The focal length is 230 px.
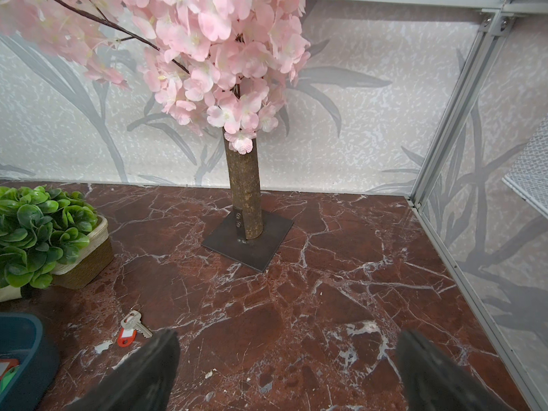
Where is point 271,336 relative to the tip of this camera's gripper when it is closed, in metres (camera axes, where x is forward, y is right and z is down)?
(0.244, -0.009, 0.129)

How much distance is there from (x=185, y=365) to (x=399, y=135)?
0.595m

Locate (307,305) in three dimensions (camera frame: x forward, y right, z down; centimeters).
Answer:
(37.4, 5.6, 15.2)

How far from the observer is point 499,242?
0.390m

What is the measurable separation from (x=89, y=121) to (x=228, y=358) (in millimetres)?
593

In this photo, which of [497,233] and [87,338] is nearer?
[87,338]

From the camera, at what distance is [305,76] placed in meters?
0.488

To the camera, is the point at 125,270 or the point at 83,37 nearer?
the point at 83,37

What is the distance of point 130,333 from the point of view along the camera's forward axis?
34.6cm

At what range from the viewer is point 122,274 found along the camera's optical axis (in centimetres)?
42.3

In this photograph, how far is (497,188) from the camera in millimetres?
397

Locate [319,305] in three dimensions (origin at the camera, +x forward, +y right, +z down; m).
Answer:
(0.373, 0.076, 0.153)

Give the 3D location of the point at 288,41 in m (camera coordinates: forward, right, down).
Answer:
(0.255, 0.017, -0.168)

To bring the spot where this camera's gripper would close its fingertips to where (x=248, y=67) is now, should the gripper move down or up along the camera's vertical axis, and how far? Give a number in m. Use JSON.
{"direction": "up", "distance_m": 0.187}

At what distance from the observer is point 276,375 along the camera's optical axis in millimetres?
303

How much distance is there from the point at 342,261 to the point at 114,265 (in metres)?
0.421

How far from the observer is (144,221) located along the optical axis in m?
0.524

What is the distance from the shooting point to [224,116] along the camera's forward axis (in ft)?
0.946

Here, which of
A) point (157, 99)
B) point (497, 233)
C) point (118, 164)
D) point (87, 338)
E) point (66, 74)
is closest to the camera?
point (157, 99)

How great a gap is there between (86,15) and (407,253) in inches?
22.95

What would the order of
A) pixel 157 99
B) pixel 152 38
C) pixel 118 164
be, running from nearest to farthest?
pixel 152 38 < pixel 157 99 < pixel 118 164

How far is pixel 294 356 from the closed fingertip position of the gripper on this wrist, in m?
0.269

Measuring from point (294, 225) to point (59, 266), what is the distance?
0.392 m

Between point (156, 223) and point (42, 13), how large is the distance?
0.349 meters

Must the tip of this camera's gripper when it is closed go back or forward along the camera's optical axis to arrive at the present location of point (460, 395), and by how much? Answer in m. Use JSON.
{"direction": "back", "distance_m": 0.036}

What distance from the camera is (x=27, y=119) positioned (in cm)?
58.5

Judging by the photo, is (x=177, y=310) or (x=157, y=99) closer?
(x=157, y=99)
